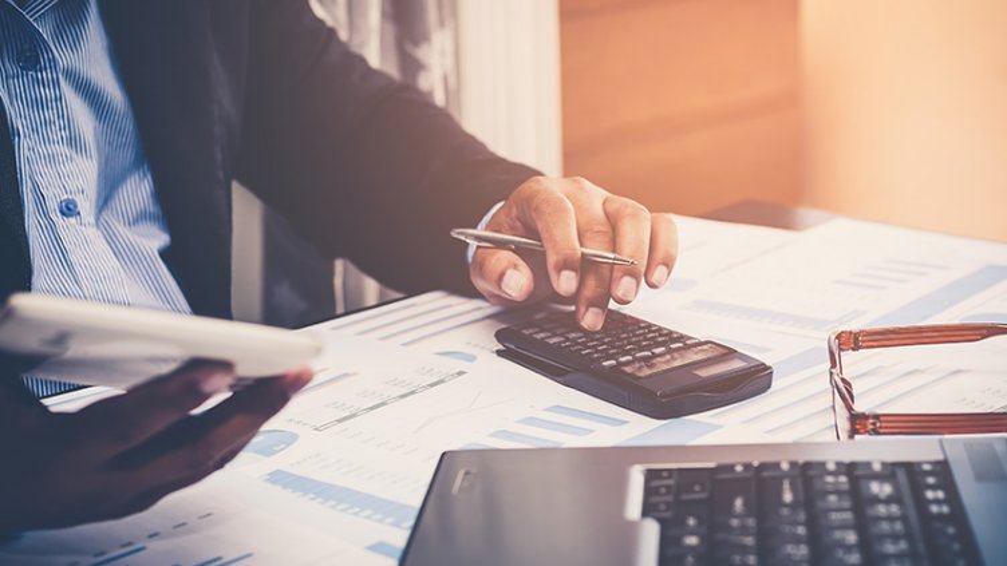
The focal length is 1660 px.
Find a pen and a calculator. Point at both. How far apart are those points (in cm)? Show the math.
Pen: at (530, 245), depth ~ 92.9 cm
Calculator: at (635, 364), depth ~ 82.3 cm
Offset across the image ~ 7.9 cm
Depth offset = 92.9 - 82.3 = 10.6 cm
Distance = sqrt(offset across the image**2 + depth offset**2) = sqrt(7.9**2 + 10.6**2) = 13.2 cm
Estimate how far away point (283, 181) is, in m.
1.20
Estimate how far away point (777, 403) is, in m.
0.80
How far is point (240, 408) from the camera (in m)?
0.69
